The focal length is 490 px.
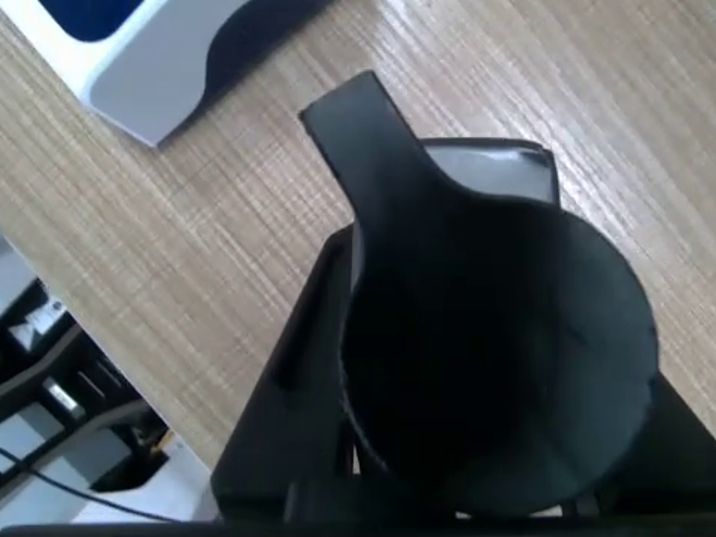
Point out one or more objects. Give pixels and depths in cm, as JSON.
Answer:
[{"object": "scanner", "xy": [163, 54], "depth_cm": 14.8}]

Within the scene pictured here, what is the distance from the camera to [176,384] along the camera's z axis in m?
0.192

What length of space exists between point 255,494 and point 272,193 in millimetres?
132

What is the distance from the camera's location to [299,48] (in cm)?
18.5

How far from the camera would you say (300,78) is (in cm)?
18.5

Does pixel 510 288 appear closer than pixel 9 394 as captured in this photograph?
Yes

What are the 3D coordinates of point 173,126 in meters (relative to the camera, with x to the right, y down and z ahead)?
(-0.067, -0.052, 0.181)

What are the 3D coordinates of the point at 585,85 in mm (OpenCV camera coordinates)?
(85, -69, 176)

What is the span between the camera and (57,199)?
194 mm

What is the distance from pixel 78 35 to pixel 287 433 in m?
0.121

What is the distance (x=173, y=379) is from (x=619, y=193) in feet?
0.601

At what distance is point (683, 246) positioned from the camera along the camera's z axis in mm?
174

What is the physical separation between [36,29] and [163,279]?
3.52 inches

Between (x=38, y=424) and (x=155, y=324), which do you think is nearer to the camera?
(x=155, y=324)

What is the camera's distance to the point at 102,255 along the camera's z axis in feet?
0.635

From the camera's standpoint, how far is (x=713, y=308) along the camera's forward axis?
0.569 ft

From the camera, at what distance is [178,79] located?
6.36 inches

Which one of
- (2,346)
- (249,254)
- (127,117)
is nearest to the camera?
(127,117)
